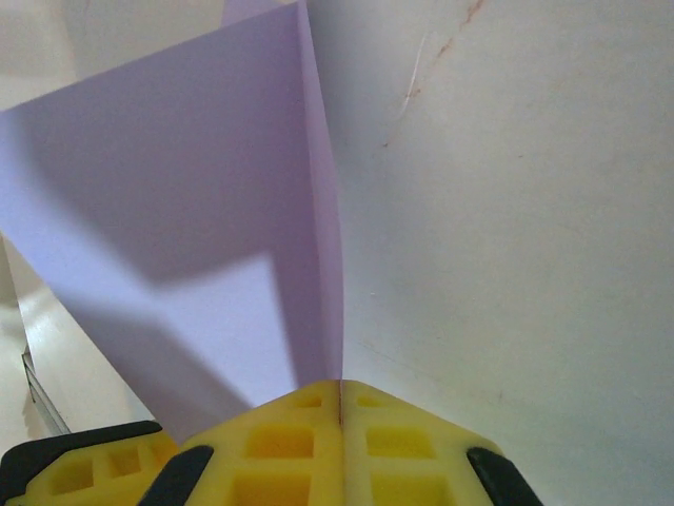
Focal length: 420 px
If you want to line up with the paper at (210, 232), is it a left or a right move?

left

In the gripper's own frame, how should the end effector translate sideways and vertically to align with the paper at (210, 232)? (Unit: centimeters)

3.3 cm left, 3.0 cm up

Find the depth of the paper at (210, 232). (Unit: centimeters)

10.4 cm

